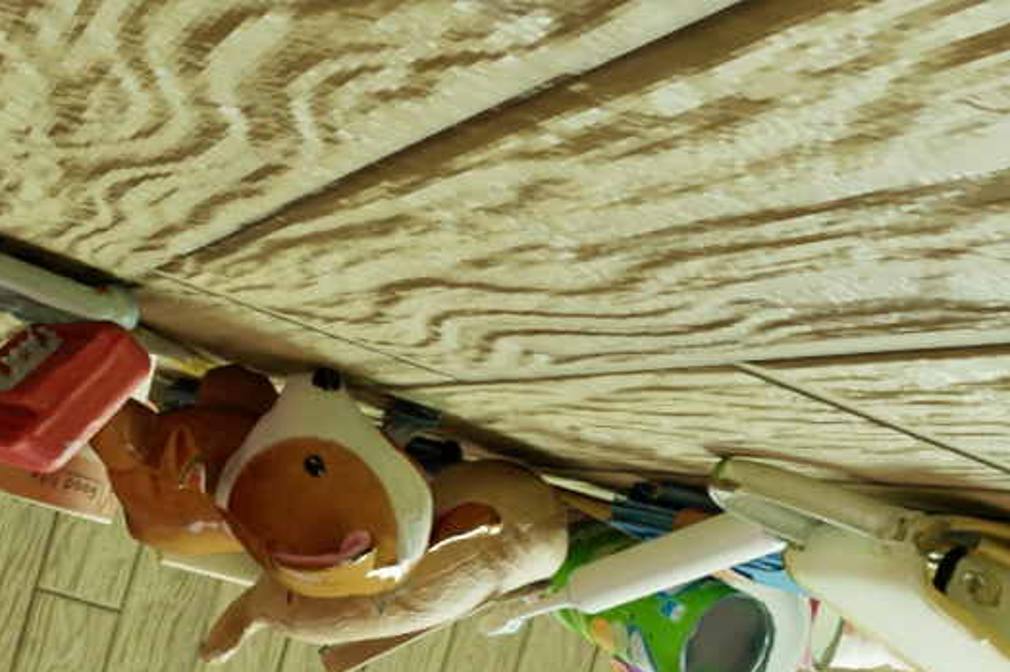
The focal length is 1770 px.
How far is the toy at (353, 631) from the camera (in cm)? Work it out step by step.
Edge pixels: (200, 659), (558, 496)
Actual size across the view: about 22.3 cm
Size in pixels = sqrt((558 - 200)^2 + (659 - 496)^2) = 393 px
Depth = focal length * actual size / size in pixels = 1770 * 22.3 / 393 = 100.4 cm
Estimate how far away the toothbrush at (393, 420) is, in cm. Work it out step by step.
Edge pixels: (167, 381), (464, 452)
Actual size across the view: about 19.0 cm
Size in pixels = sqrt((464 - 167)^2 + (452 - 381)^2) = 305 px
Depth = focal length * actual size / size in pixels = 1770 * 19.0 / 305 = 110.3 cm
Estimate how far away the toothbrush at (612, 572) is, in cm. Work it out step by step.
Edge pixels: (479, 633), (760, 527)
Actual size across the view: about 15.5 cm
Size in pixels = sqrt((760 - 479)^2 + (633 - 527)^2) = 300 px
Depth = focal length * actual size / size in pixels = 1770 * 15.5 / 300 = 91.5 cm
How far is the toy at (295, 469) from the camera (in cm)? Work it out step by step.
Edge pixels: (112, 417), (494, 532)
Actual size across the view: about 20.6 cm
Size in pixels = sqrt((494 - 112)^2 + (532 - 417)^2) = 399 px
Depth = focal length * actual size / size in pixels = 1770 * 20.6 / 399 = 91.4 cm
